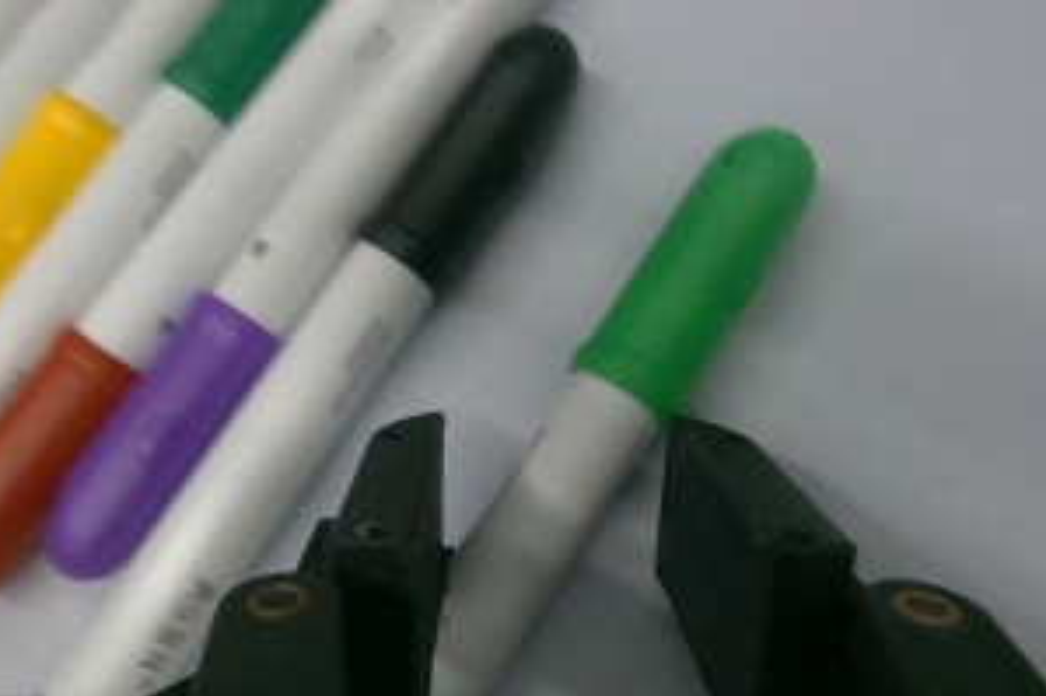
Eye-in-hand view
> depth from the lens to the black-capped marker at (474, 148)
11.7 cm
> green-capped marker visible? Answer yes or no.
yes
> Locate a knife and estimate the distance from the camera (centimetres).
The camera can't see the knife from here.
